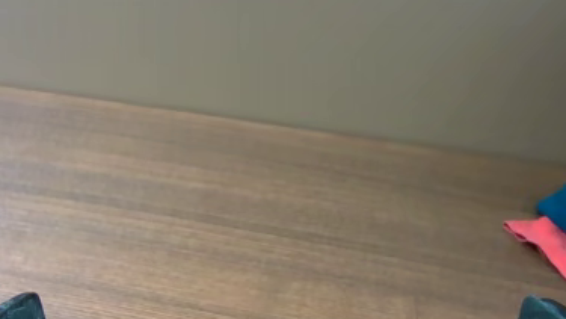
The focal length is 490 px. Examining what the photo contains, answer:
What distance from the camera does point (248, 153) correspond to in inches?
21.49

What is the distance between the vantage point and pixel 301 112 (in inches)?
23.67

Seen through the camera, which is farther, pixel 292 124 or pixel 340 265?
pixel 292 124

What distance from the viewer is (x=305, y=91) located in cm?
58.7

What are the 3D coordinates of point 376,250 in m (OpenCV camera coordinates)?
(0.079, 0.076, 0.415)

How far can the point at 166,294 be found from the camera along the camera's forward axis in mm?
350

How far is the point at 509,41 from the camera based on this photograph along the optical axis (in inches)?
20.56

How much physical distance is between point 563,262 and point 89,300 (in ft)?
1.240

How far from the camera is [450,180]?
531 millimetres

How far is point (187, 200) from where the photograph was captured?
1.490 feet

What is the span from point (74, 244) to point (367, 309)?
229 mm

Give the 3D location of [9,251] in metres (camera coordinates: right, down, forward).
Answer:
(-0.205, 0.069, 0.373)

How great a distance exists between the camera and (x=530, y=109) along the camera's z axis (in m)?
0.555

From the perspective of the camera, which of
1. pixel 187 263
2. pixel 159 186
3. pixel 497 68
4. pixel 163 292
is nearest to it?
pixel 163 292

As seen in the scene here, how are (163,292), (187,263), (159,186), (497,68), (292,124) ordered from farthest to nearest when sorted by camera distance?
(292,124) → (497,68) → (159,186) → (187,263) → (163,292)

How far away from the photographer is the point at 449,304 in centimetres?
36.5

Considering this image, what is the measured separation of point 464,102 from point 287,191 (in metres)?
0.242

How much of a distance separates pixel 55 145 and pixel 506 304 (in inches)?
17.89

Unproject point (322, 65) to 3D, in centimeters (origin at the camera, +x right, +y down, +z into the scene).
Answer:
(4.6, -11.0, 56.8)

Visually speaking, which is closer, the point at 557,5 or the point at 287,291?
the point at 287,291

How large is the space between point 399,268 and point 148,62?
0.388 m

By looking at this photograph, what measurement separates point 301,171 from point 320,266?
152 millimetres

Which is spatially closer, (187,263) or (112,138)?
(187,263)
